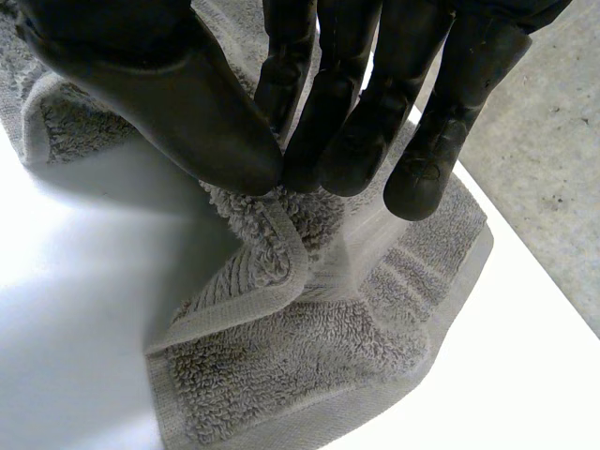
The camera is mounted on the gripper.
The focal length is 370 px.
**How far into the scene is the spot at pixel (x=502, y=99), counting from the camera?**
roughly 59.0 centimeters

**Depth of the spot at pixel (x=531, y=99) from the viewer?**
roughly 56.4 centimeters

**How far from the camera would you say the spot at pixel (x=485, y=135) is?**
roughly 61.0 centimeters

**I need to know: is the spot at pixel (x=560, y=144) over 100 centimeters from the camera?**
no

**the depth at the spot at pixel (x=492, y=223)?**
roughly 54.4 centimeters

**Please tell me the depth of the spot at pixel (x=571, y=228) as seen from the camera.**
roughly 54.2 centimeters

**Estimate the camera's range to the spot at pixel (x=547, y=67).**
roughly 54.8 centimeters

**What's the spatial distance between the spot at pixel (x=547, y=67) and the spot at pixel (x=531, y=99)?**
roughly 4.7 centimeters

